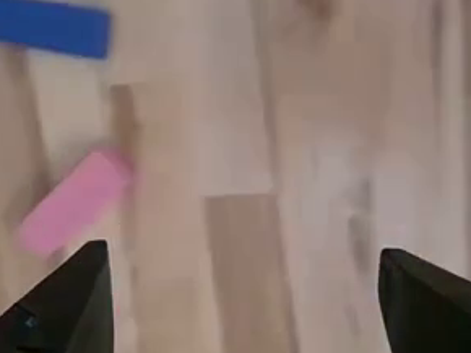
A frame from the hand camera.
**the pink block at x=91, y=187, width**
approx. 2.7 centimeters

